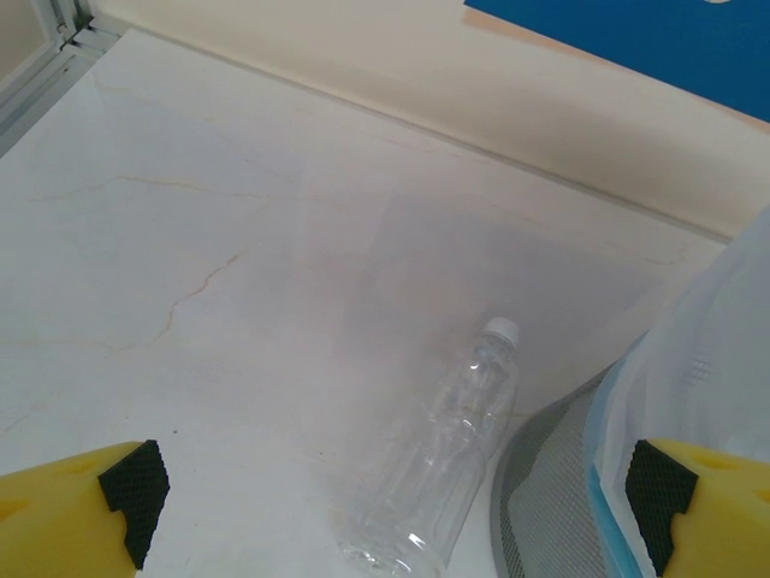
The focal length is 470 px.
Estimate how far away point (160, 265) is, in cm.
36.6
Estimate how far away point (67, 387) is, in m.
0.307
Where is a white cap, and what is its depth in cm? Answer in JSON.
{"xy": [501, 325], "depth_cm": 37.7}
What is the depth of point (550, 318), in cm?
43.4
